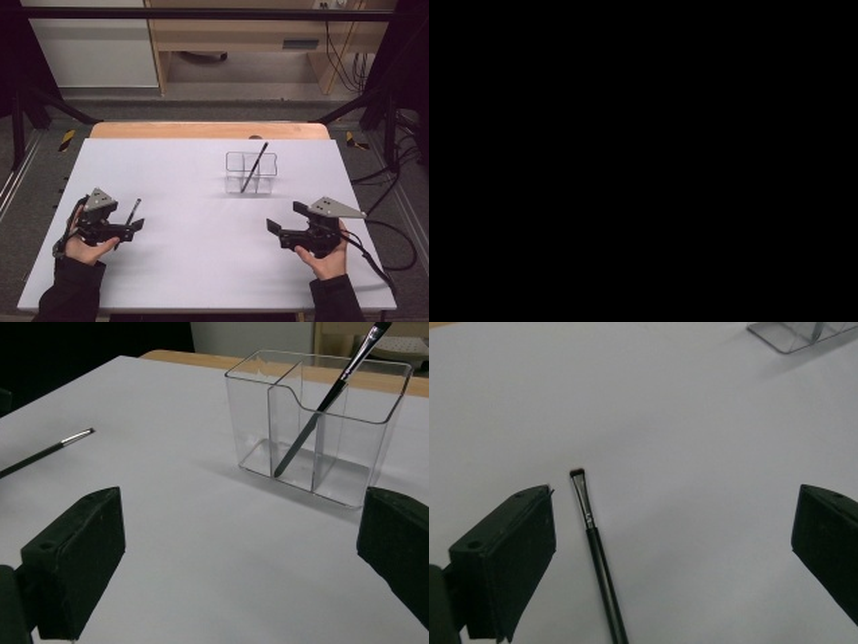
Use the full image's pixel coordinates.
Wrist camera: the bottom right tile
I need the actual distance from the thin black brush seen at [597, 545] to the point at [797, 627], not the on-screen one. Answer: Approximately 12 cm.
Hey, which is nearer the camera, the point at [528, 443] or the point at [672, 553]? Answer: The point at [672, 553].
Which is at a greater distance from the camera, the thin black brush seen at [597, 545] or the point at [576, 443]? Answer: The point at [576, 443].
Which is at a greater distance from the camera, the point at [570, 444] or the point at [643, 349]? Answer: The point at [643, 349].
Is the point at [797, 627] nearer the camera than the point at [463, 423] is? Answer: Yes.
